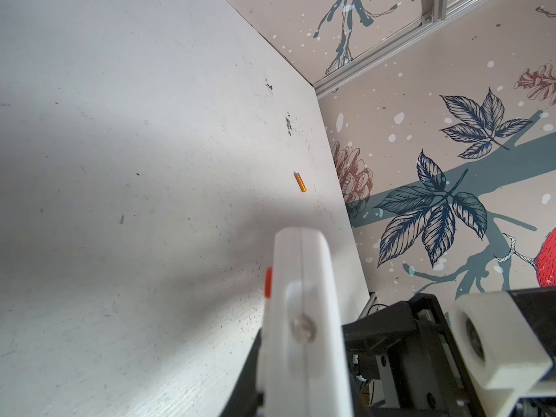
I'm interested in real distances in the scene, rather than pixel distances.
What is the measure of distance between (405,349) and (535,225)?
0.678 metres

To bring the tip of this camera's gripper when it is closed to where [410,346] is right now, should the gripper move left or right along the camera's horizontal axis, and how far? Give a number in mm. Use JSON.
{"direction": "right", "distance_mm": 91}

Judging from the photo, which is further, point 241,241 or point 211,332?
point 241,241

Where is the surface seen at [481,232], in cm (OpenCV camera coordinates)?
(56.6, 6.3, 61.5)

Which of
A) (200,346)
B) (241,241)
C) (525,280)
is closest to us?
(200,346)

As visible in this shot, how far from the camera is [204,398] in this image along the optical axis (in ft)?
0.788

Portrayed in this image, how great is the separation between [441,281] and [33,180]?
862 millimetres

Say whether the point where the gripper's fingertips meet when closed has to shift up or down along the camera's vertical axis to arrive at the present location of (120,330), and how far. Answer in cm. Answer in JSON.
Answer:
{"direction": "down", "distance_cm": 4.3}

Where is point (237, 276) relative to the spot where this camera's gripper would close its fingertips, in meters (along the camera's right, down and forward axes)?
(-0.058, 0.034, 0.219)

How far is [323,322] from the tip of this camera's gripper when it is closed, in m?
0.041

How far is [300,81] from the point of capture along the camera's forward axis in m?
0.727

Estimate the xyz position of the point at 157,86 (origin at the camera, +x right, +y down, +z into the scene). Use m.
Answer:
(-0.144, -0.138, 0.289)

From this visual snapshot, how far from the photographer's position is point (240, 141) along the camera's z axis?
39.5 centimetres

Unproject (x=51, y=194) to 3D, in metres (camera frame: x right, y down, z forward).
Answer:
(-0.169, -0.010, 0.187)

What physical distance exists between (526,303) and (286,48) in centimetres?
76.6

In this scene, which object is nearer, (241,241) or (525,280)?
(241,241)

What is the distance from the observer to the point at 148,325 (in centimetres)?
21.7

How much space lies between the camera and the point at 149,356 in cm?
21.2

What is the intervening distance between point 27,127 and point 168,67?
0.176 meters

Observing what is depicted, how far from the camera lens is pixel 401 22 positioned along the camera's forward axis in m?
0.679

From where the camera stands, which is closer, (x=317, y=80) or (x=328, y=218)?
(x=328, y=218)

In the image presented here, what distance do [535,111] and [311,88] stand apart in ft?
2.009

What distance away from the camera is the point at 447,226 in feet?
2.170

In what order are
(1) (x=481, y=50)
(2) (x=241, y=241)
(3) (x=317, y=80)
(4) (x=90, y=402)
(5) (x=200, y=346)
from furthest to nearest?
(3) (x=317, y=80) → (1) (x=481, y=50) → (2) (x=241, y=241) → (5) (x=200, y=346) → (4) (x=90, y=402)

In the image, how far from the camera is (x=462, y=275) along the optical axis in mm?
646

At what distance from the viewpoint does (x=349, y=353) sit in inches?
7.07

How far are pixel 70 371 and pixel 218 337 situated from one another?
12.6 centimetres
